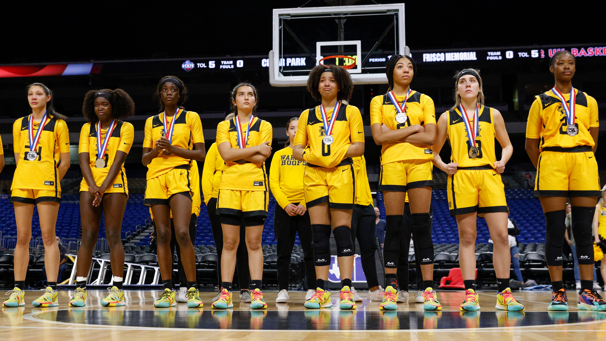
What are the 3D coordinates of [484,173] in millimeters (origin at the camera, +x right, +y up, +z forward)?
(1358, -24, 3629)

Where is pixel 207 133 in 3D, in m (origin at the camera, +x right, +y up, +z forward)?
(-4.15, 1.63, 21.12)

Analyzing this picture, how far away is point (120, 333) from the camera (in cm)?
251

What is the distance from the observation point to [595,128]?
396 cm

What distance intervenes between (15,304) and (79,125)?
1894 centimetres

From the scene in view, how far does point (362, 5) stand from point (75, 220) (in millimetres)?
13507

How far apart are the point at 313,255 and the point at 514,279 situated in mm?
5540

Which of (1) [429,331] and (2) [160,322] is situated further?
(2) [160,322]

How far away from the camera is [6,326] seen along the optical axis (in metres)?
2.83

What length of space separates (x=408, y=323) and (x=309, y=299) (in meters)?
1.19

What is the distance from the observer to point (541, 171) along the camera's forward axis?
3867mm

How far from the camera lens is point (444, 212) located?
17.5m

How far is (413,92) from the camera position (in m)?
4.01

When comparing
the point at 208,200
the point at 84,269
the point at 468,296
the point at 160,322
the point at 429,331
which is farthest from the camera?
the point at 208,200

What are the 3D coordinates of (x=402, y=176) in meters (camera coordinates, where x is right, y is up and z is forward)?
(0.76, -0.05, 3.71)

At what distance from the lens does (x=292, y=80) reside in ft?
25.2

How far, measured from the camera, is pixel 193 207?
217 inches

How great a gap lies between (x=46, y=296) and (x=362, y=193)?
111 inches

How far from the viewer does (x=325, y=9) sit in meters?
7.86

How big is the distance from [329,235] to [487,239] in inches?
447

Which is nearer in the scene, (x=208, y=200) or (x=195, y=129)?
(x=195, y=129)

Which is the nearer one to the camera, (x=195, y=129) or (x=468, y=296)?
(x=468, y=296)

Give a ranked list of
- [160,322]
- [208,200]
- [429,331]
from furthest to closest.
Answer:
[208,200]
[160,322]
[429,331]
